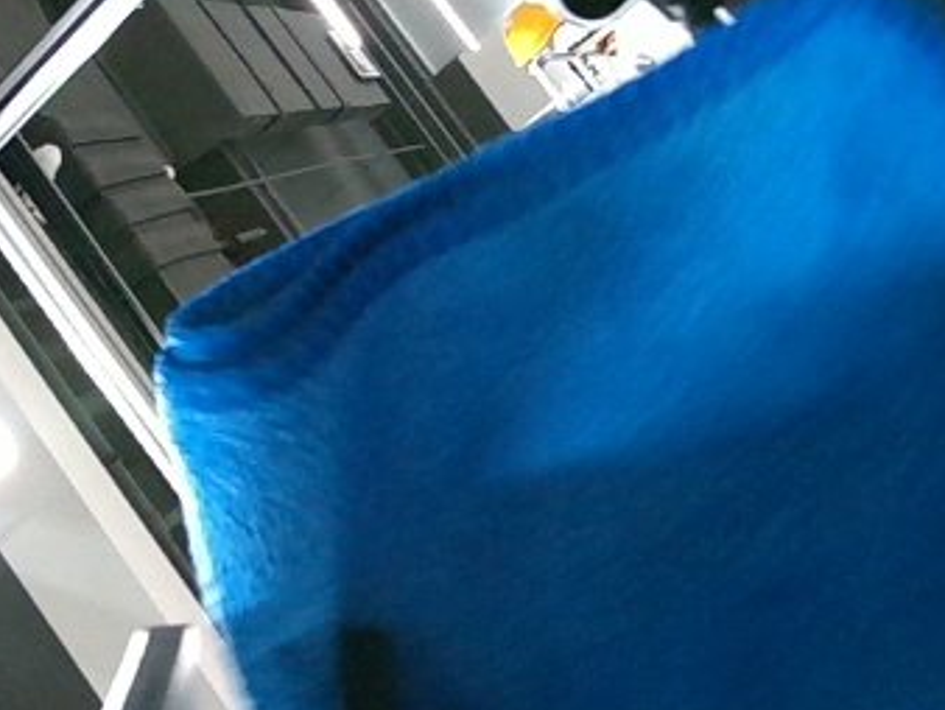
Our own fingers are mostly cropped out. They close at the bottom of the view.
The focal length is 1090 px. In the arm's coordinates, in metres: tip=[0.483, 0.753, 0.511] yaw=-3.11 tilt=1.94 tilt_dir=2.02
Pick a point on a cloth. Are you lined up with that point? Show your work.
Cloth: at (745, 448)
Where the gripper would land, going straight down: (609, 490)
Offset right in the picture ~ 0.005 m
Offset up in the picture ~ 0.000 m
Picture right, in the arm's axes = (cos(yaw), sin(yaw)) = (cos(-3.11), sin(-3.11)) = (-1.000, -0.032)
Picture up, in the arm's axes = (-sin(yaw), cos(yaw)) = (0.032, -1.000)
Move = offset right * picture right + offset up * picture up = 0.005 * (-1.000, -0.032) + 0.000 * (0.032, -1.000) = (-0.005, 0.000) m
Target = tip + move = (0.483, 0.753) + (-0.005, 0.000) = (0.478, 0.753) m
Length of the move = sqrt((-0.005)**2 + 0.000**2) = 0.005 m
Lined up (within 0.02 m)? 0.005 < 0.02, so yes
